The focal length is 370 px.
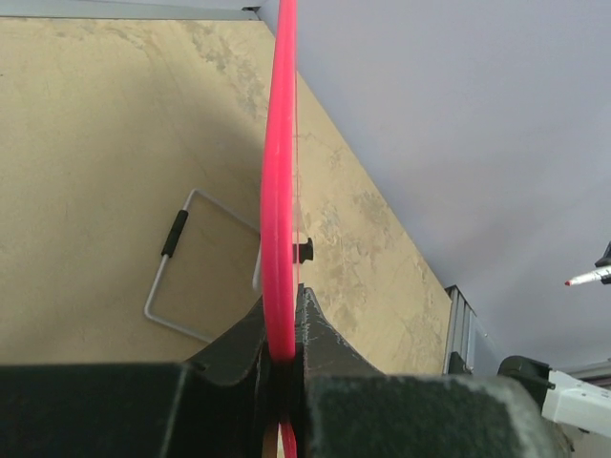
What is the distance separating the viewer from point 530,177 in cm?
69.6

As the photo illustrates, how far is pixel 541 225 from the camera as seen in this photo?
0.727m

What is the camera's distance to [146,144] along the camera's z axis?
38.3 centimetres

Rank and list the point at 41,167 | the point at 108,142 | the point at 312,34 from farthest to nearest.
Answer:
the point at 312,34 > the point at 108,142 > the point at 41,167

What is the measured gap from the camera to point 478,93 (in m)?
0.667

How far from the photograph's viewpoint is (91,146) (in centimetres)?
33.6

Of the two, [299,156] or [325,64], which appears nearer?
[299,156]

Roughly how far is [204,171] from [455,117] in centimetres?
50.1

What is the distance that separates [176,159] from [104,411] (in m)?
0.404

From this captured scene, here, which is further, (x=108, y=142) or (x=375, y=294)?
(x=375, y=294)

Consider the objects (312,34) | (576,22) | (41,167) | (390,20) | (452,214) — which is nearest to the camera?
(41,167)

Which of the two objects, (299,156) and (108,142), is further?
(299,156)

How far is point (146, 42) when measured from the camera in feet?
1.463

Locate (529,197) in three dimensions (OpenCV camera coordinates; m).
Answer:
(0.421, -0.066, 0.713)

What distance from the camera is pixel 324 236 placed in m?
0.558

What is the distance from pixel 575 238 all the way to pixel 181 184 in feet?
2.380

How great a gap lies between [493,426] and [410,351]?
618mm

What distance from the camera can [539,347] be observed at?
0.845m

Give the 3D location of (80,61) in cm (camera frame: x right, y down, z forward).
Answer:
(-23.0, -17.0, 36.6)

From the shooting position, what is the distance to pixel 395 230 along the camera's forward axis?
75.9cm

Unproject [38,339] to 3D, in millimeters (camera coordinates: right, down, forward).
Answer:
(-185, 72, 249)

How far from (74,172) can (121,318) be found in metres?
0.132

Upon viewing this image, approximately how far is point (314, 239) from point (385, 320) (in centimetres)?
17.8
